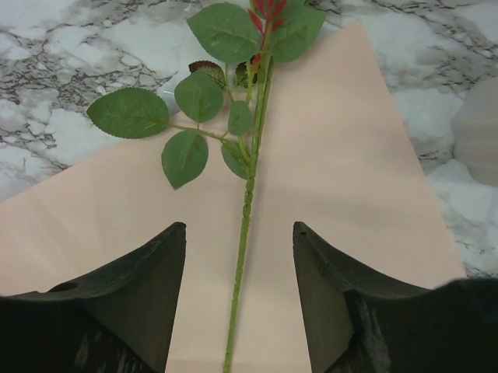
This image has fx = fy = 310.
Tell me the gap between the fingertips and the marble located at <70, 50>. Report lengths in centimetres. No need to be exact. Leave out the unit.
19
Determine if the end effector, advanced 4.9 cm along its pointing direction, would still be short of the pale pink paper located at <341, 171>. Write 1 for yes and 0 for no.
1
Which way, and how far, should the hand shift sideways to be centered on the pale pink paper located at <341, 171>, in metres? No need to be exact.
0.07 to the right
